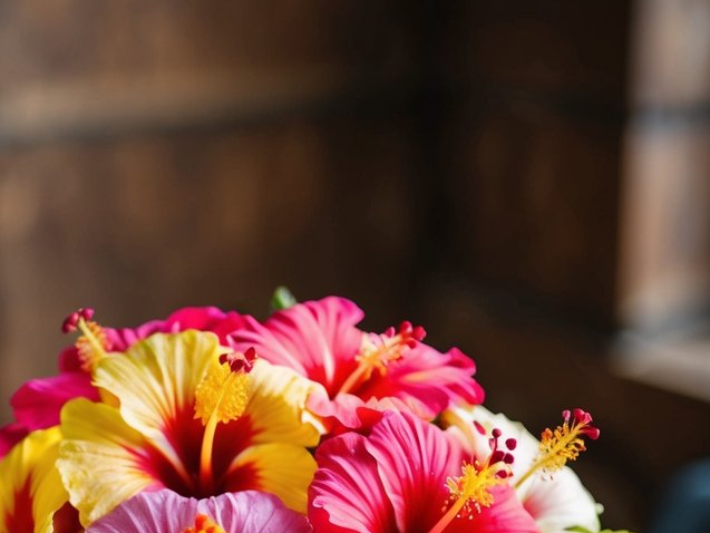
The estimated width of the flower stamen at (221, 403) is 0.019 m.
